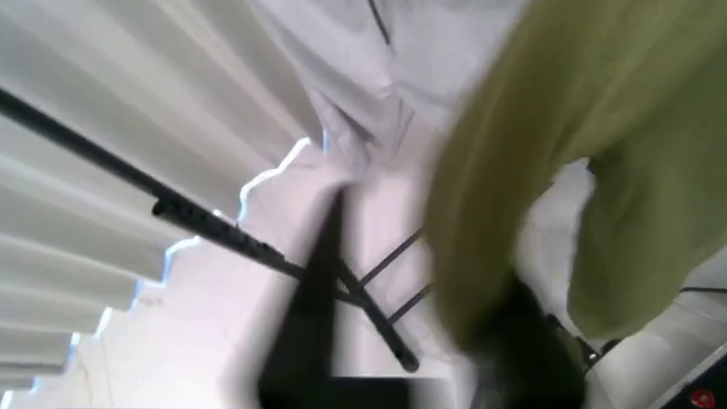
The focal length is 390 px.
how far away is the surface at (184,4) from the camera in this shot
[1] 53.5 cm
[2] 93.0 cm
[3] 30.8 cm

2

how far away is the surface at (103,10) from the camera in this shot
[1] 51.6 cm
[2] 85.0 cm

2

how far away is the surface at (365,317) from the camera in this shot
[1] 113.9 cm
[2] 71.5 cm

1

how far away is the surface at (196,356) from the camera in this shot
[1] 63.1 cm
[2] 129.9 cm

2

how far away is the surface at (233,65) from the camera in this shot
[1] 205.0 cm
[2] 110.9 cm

2

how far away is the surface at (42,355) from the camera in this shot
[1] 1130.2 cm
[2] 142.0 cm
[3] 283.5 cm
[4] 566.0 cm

2

